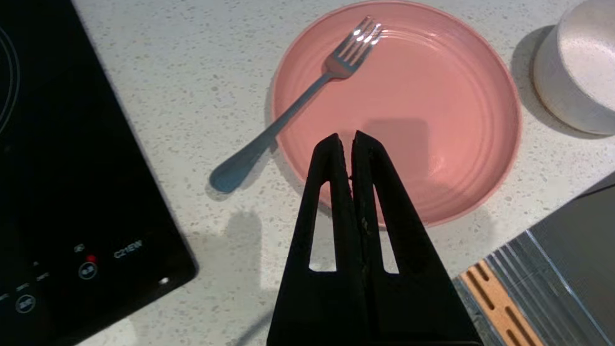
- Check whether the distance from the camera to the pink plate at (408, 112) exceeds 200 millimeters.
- Yes
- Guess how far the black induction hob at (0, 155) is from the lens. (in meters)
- About 0.327 meters
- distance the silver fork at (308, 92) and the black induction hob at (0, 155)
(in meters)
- About 0.256 meters
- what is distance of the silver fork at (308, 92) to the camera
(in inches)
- About 13.3 inches
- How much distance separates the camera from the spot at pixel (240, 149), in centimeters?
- About 33.7 centimeters
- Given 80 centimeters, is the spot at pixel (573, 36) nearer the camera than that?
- Yes
